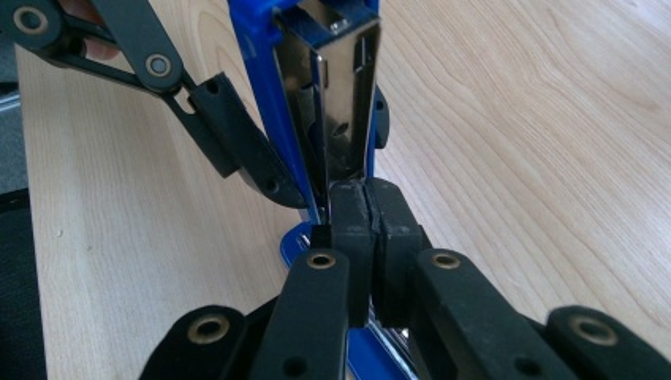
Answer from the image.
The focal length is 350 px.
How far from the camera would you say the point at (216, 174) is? 7.5 inches
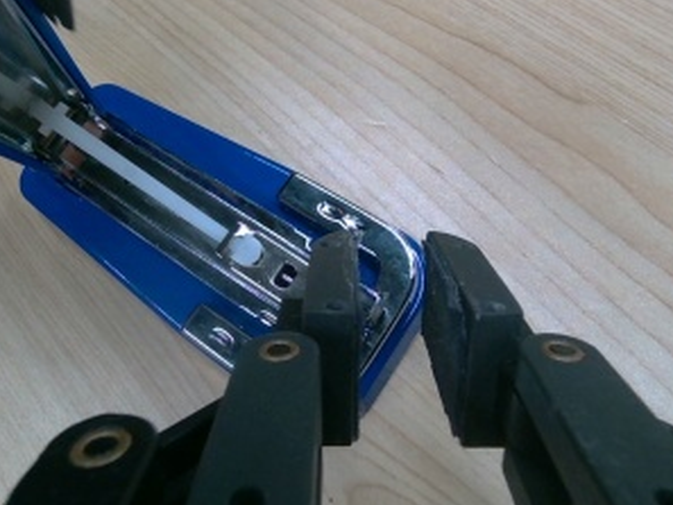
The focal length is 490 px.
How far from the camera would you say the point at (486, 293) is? 2.7 inches
